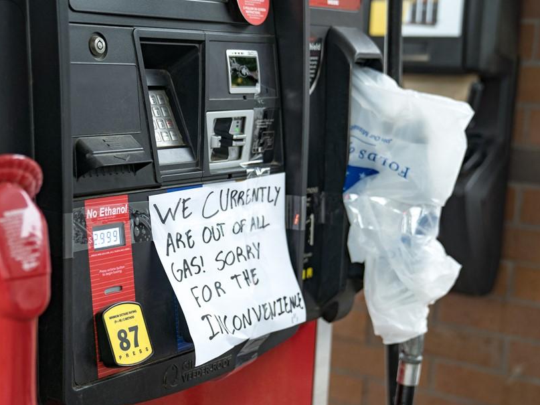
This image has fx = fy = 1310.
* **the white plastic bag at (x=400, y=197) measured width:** 0.17 meters
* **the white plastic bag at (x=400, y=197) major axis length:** 0.40 meters
